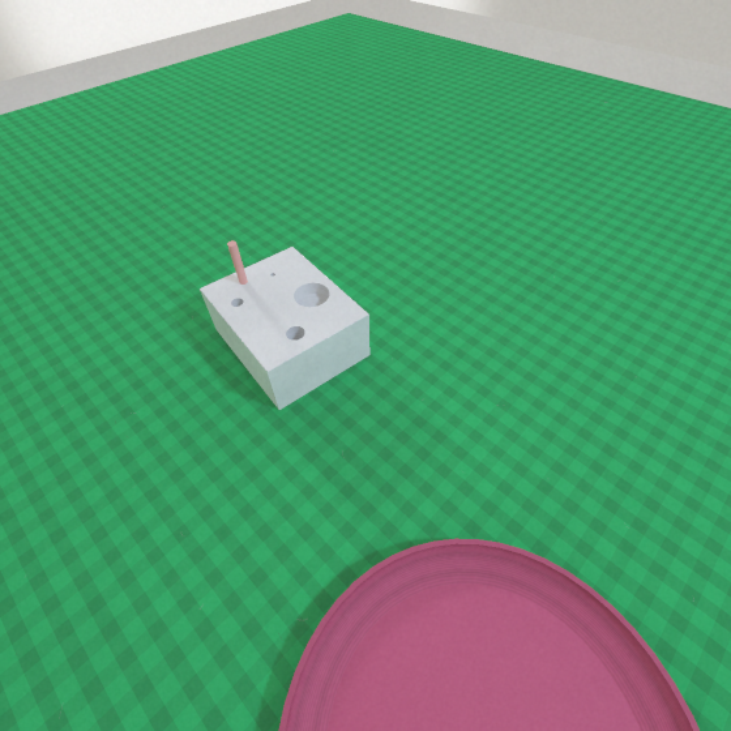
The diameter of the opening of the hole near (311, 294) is 3 cm.
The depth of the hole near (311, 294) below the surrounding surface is 1 cm.
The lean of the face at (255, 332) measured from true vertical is 90°.
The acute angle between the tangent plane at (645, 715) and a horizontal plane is 19°.
